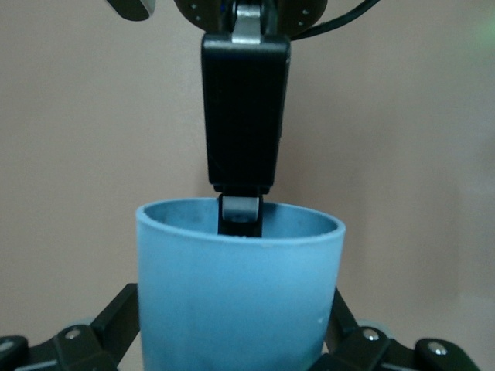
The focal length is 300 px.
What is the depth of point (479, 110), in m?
0.507
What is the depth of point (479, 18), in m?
0.525
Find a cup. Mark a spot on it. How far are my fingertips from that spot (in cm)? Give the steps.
Where the fingertips would meet: pixel (231, 302), depth ≈ 16.4 cm
Cup: pixel (229, 303), depth ≈ 10.6 cm
Forward = object depth - fingertip depth = 10.6 - 16.4 = -5.8 cm
Right of the fingertips ≈ 0.3 cm
Down from the fingertips ≈ -2.2 cm
Distance = √(forward² + right² + down²) = √((-5.8)² + 0.3² + (-2.2)²) = 6.2 cm
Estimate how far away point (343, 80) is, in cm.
49.3
